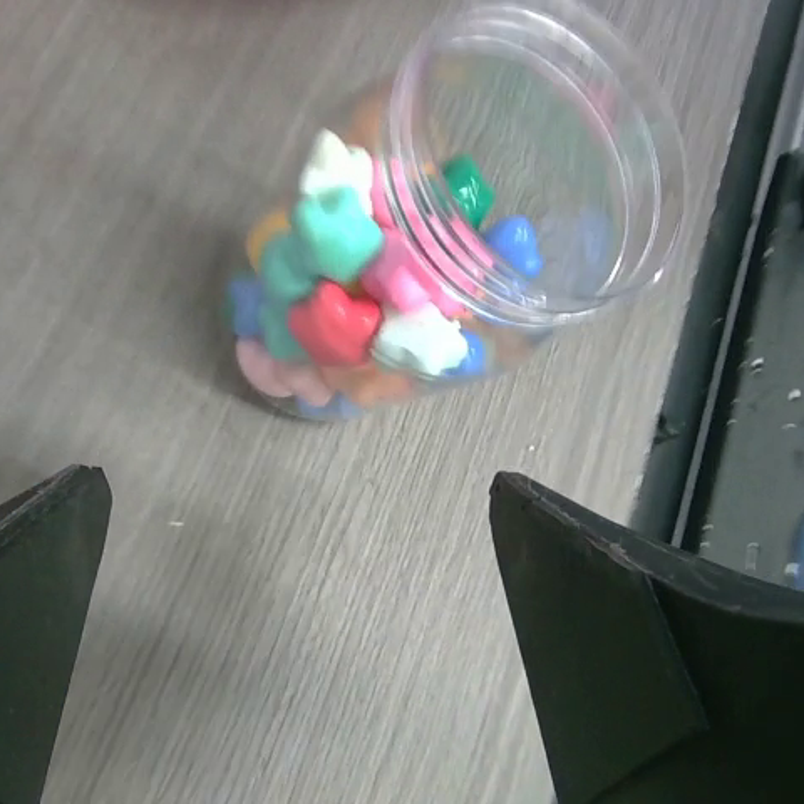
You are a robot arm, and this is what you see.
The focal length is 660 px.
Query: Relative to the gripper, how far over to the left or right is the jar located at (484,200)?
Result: right 2.0 in
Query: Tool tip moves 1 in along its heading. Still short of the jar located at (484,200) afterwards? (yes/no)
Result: yes
